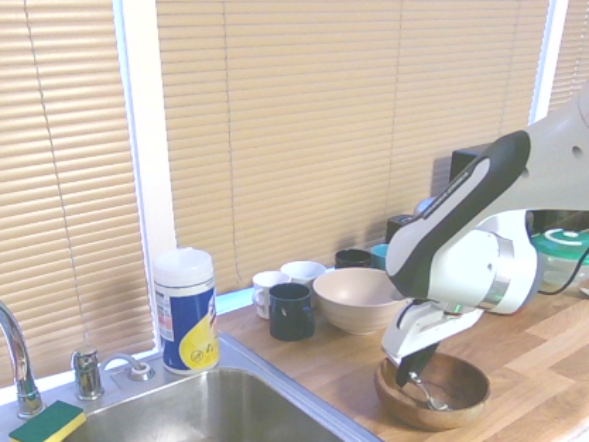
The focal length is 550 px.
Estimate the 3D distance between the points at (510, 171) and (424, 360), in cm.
43.4
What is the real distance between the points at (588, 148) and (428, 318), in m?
0.35
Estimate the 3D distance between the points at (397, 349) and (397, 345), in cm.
0.6
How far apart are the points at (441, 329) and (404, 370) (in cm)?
10.6
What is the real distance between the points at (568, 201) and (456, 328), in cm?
38.7
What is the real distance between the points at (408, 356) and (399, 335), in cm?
11.3
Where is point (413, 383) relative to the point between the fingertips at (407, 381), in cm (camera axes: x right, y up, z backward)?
0.5, 0.0, 1.2
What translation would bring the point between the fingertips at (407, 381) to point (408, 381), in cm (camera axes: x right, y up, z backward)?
-0.4, 0.3, 1.6
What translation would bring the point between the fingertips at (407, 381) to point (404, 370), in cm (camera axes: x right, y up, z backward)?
-1.1, 2.1, 1.7
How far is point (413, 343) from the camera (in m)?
0.80
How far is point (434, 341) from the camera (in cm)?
83.4
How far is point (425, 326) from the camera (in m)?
0.80
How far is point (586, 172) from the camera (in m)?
0.47
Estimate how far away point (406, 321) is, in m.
0.77
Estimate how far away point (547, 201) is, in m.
0.51
